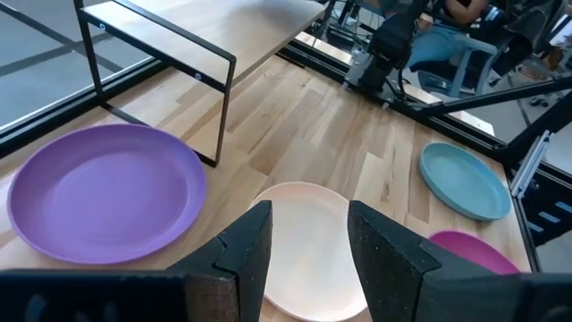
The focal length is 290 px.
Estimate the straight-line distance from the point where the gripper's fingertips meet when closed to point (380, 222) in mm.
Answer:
30

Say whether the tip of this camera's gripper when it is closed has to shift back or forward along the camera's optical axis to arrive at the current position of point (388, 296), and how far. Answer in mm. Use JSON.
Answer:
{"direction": "back", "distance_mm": 35}

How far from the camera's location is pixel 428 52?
6.608 feet

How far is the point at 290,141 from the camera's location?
51.1 centimetres

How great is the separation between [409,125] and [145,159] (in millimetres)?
566

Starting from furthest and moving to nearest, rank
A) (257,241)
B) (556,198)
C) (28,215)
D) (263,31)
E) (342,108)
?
(556,198) → (342,108) → (263,31) → (28,215) → (257,241)

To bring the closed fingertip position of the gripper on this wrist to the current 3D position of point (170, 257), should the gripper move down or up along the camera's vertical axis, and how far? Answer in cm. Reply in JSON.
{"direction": "down", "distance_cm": 8.5}

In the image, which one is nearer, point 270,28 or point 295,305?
point 295,305

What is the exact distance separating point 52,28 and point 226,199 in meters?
2.387

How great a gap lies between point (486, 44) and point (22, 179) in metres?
2.344

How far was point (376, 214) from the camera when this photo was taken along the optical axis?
92mm

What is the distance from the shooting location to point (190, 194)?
0.371m

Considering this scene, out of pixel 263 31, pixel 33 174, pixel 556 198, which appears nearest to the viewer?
pixel 33 174

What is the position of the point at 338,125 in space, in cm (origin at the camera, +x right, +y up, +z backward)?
(10.2, 7.7, -59.0)

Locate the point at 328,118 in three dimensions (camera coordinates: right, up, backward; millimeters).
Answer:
(83, 92, -596)

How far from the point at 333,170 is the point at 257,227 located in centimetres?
42.4

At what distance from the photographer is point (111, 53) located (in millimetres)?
1947

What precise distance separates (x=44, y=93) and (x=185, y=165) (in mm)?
1704

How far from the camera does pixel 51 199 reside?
321 millimetres

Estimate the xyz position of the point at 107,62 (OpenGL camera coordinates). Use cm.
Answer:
(-117.6, 66.0, -187.0)

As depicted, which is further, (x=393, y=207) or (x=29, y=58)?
(x=29, y=58)

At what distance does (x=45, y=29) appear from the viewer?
1.915 m

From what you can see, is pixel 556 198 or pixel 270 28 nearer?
pixel 270 28

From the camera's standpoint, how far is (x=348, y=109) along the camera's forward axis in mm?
641

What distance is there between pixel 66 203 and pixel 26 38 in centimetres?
219.1

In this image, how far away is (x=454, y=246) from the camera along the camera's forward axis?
0.443 meters

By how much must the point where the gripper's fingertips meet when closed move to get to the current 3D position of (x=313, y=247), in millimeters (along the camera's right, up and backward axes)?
(23, -91, -272)
